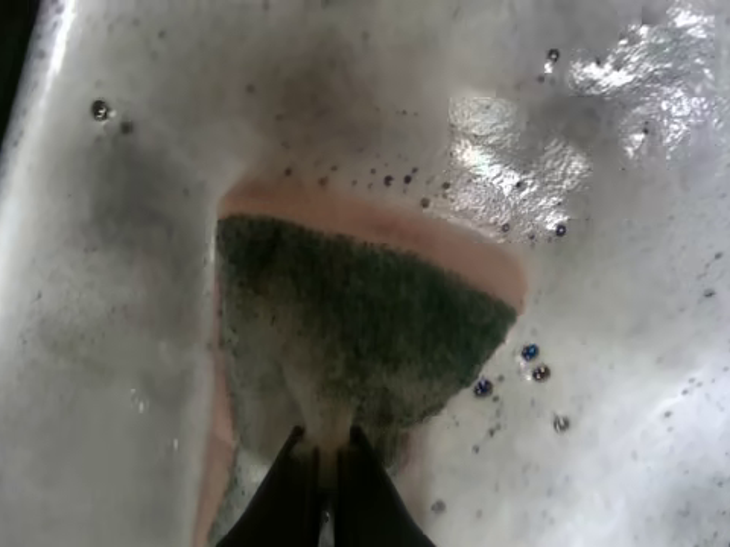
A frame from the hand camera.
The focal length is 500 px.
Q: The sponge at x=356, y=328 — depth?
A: Roughly 9.7 cm from the viewpoint.
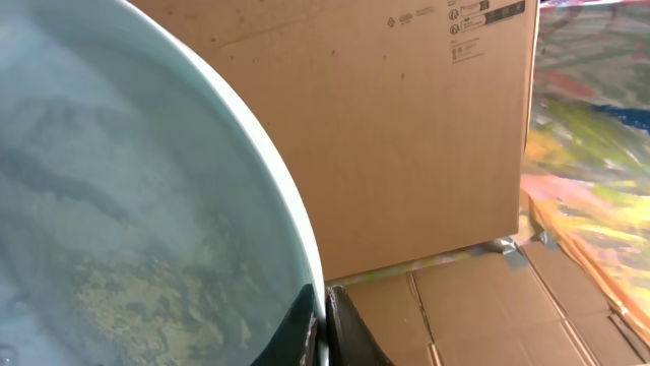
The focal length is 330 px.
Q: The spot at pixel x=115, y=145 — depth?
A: Roughly 12.2 cm from the viewpoint.
